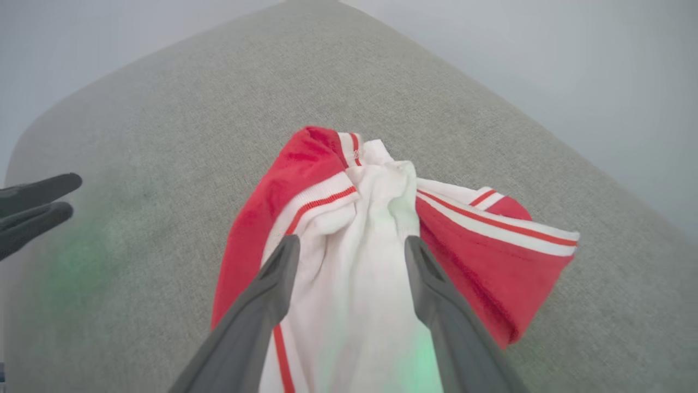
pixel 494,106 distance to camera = 24.5 centimetres
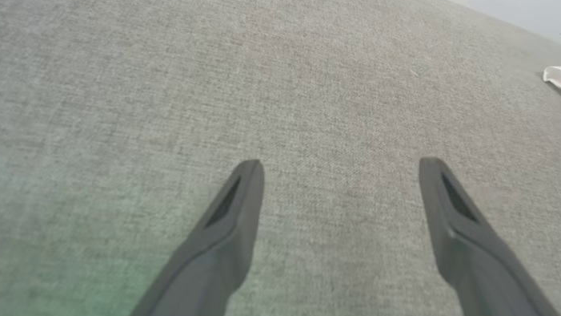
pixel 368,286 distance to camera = 12.5 centimetres
